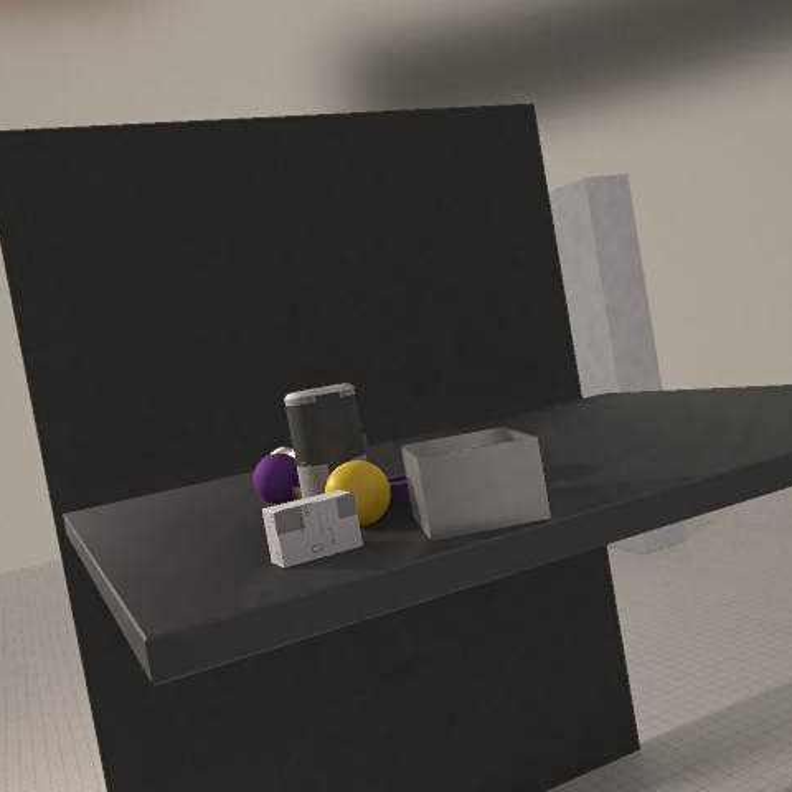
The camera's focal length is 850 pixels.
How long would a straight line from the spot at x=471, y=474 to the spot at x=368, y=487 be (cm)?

11.0

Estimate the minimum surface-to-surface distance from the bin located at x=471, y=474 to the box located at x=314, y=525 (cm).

5.0

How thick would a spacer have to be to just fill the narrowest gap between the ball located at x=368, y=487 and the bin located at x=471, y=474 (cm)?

1.6

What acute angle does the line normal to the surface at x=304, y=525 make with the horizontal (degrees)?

0

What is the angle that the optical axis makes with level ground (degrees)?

3

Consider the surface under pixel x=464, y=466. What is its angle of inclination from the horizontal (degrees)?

90

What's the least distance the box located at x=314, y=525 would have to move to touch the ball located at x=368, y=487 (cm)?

2.9

